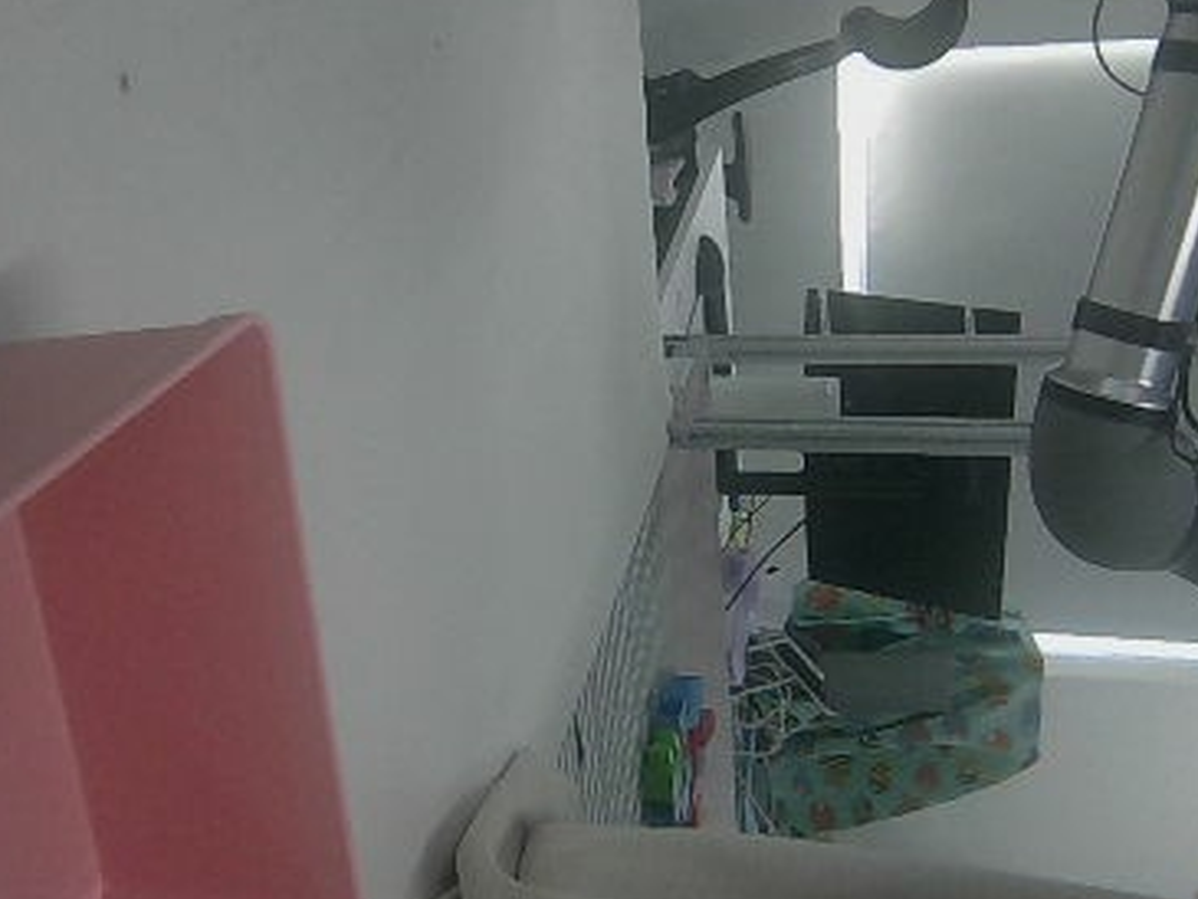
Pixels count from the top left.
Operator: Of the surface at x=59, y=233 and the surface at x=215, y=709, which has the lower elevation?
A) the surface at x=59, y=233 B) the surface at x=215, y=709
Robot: A) the surface at x=59, y=233
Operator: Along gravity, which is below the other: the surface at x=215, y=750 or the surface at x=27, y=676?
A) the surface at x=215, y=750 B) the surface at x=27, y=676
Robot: B) the surface at x=27, y=676
